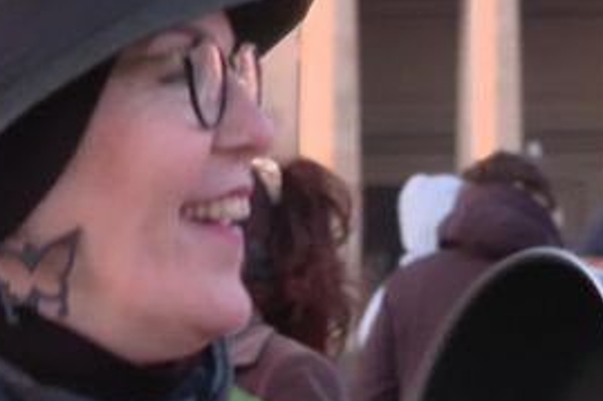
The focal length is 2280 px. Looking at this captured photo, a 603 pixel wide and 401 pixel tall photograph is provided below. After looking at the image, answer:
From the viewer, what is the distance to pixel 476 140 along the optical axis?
41.0 metres

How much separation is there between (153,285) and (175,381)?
0.42 feet

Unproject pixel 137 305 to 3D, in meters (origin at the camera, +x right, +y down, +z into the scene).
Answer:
(-0.13, 0.08, 1.77)

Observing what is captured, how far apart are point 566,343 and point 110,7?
0.55 m

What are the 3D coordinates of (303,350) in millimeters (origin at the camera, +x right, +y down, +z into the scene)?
(4, 292, 4428)

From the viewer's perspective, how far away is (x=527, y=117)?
46.1 meters

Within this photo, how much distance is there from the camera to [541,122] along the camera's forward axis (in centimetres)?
4612

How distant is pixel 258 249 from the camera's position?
476cm

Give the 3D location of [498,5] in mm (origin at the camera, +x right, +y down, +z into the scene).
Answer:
(3562, -3520, 41164)

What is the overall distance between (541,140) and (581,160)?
0.96 m

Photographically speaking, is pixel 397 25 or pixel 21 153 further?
pixel 397 25

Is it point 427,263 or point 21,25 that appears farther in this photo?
point 427,263

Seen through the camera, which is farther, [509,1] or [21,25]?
[509,1]

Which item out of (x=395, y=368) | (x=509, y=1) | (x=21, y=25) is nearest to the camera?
(x=21, y=25)

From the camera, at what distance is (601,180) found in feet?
149

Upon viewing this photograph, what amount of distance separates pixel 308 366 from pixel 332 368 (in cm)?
11

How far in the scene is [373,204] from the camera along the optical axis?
1796 inches

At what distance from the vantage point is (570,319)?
2005 mm

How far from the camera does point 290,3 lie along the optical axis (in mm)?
1979

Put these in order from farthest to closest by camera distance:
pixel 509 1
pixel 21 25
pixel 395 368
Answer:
pixel 509 1 > pixel 395 368 > pixel 21 25

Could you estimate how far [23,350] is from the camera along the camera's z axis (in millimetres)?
1766

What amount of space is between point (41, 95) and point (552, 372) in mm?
599

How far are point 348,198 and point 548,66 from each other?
137ft
